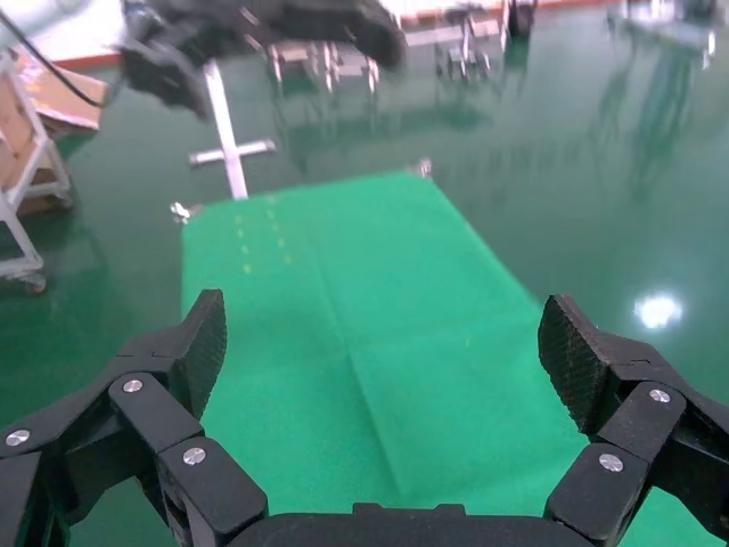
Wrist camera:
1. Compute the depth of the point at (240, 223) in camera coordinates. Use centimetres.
~127.4 centimeters.
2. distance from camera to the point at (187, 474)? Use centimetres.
~7.7 centimeters.
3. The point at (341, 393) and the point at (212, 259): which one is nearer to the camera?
The point at (341, 393).
